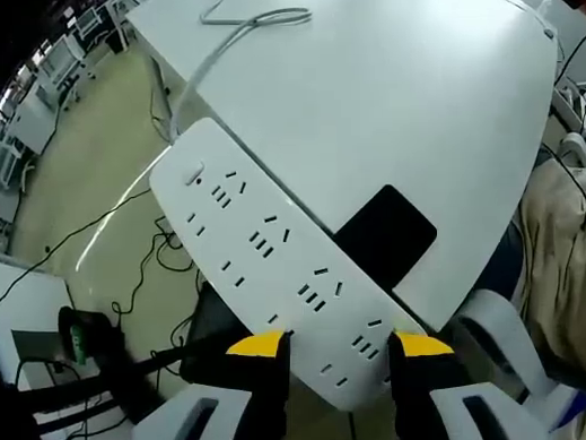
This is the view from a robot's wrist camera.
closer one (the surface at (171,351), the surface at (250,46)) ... The surface at (250,46).
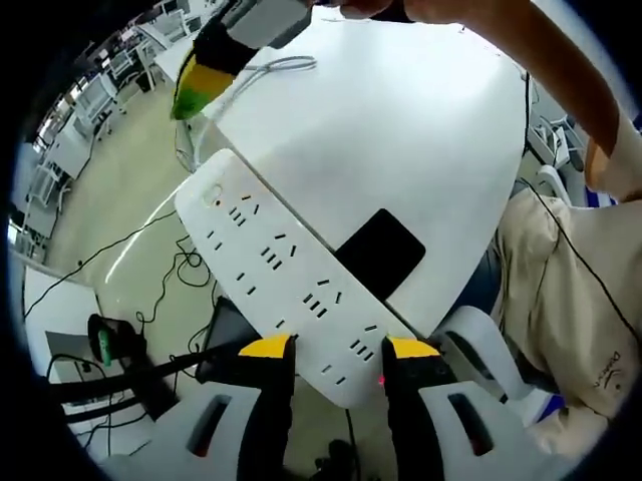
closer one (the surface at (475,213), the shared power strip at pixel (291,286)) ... The shared power strip at pixel (291,286).
